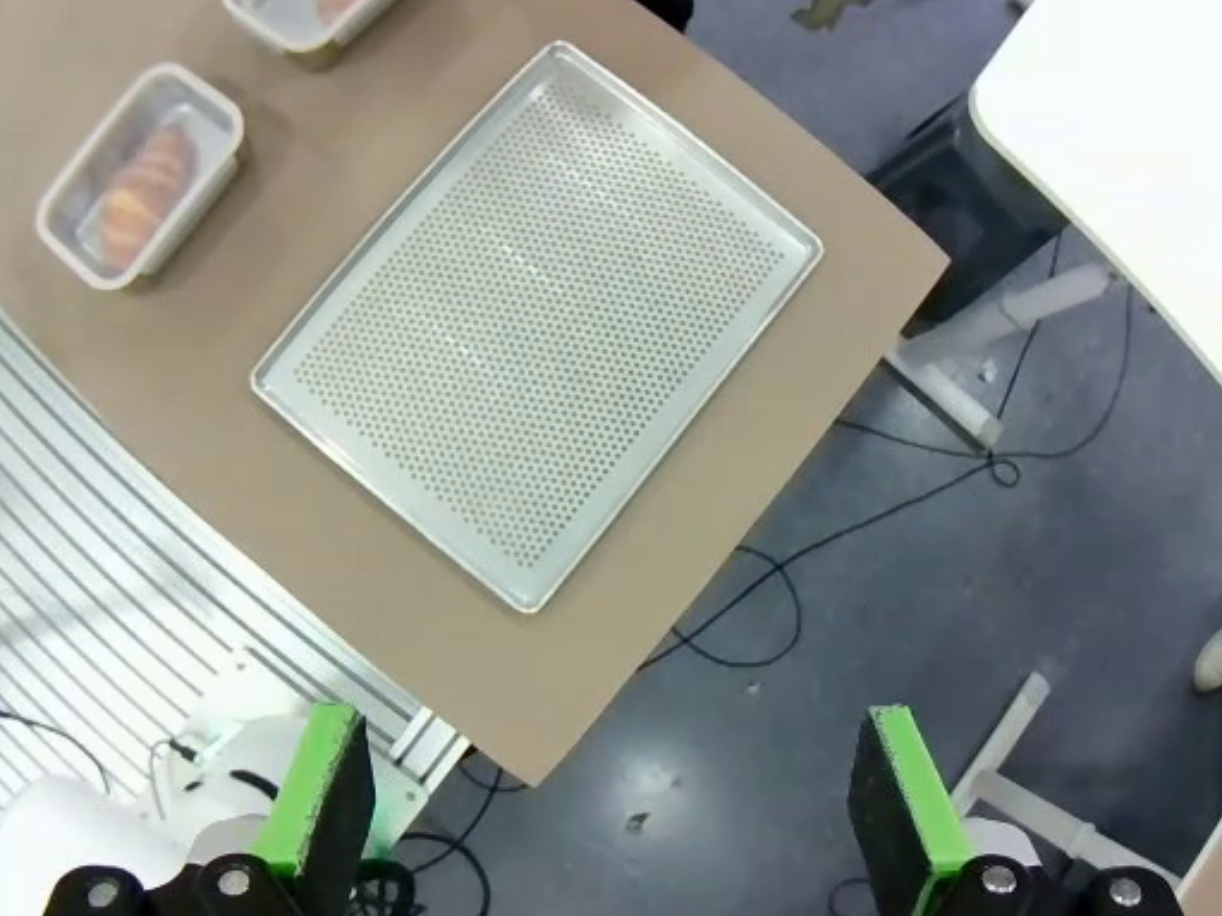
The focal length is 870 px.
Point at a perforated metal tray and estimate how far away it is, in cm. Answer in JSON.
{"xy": [539, 314], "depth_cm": 70.5}
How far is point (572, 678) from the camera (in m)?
0.697
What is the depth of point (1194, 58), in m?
0.793
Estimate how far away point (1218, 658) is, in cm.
165.8
